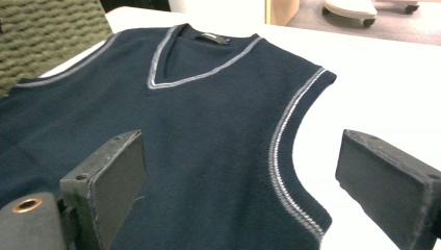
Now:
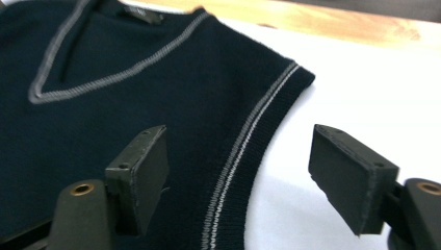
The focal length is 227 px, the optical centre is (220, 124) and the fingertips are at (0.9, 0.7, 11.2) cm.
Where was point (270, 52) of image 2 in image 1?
[306, 61]
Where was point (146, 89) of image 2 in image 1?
[222, 82]
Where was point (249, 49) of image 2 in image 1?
[291, 59]
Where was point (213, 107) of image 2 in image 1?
[268, 93]
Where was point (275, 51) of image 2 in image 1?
[308, 61]
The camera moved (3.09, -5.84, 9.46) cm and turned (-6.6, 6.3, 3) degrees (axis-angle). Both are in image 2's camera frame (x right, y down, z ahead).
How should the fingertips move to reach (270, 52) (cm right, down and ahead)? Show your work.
Same point in image 1: (306, 61)
Lens distortion: small, but the parallax is too slight for a reliable depth
Depth ≈ 19.8 cm
Right of the camera = (x − centre x) × depth / focal length = (270 − 220) × 19.8 / 227 = 4.4 cm
Down from the camera = (y − centre y) × depth / focal length = (52 − 124) × 19.8 / 227 = -6.3 cm
From the fingertips = (right, down, depth) − fingertips = (4.4, -6.3, 19.8) − (0.9, 0.7, 11.2) = (3.5, -7.0, 8.6) cm
Would the fingertips close on that exact spot? no
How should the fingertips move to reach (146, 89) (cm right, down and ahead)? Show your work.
Same point in image 1: (222, 82)
Lens distortion: small
With the camera's turn undone = (222, 82) rotated by (6.6, -6.3, -3) degrees = (194, 55)
Disparity in x = 194 − 146 = 48 px
Pixels from centre = 194 − 220 = -26 px
Depth = (focal length × move right − pixels from centre × move ahead) / disparity = (227 × 3.09 − (-26) × 9.46) / 48 = (701.43 − (-245.96)) / 48 = 947.39 / 48 = 19.7 cm
Right of the camera = (x − centre x) × depth / focal length = (146 − 220) × 19.7 / 227 = -6.4 cm
Down from the camera = (y − centre y) × depth / focal length = (89 − 124) × 19.7 / 227 = -3.0 cm
From the fingertips = (right, down, depth) − fingertips = (-6.4, -3.0, 19.7) − (0.9, 0.7, 11.2) = (-7.3, -3.7, 8.5) cm
Would the fingertips close on that exact spot? no
